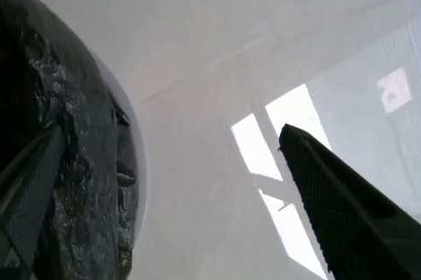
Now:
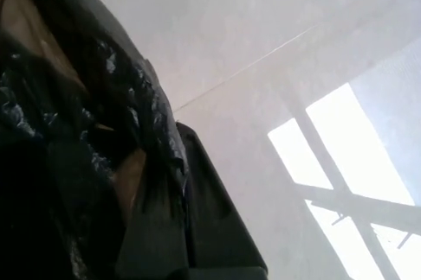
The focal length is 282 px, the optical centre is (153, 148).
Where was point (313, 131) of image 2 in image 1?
[269, 130]
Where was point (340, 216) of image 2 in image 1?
[285, 204]
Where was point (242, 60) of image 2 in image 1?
[215, 64]
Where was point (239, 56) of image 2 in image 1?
[213, 61]
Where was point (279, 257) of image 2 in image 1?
[232, 232]
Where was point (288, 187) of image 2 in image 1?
[244, 177]
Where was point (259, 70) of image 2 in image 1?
[228, 74]
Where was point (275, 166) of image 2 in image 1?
[235, 156]
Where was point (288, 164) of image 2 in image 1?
[246, 156]
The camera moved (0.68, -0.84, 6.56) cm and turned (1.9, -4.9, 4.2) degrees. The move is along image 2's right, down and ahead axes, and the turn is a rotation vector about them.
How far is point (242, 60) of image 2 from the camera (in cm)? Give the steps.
Same point in image 1: (215, 64)
Lens distortion: small
Without the rotation = (215, 64) rotated by (-1.9, 4.9, -4.2) degrees = (234, 67)
Disparity in x = 234 - 242 = -8 px, too small to triangulate
Estimated depth: about 40.4 cm
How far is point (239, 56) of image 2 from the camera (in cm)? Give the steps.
Same point in image 1: (213, 61)
Lens distortion: small
Without the rotation = (213, 61) rotated by (-1.9, 4.9, -4.2) degrees = (232, 64)
Disparity in y = 64 - 56 = 8 px, too small to triangulate
Estimated depth: about 40.3 cm
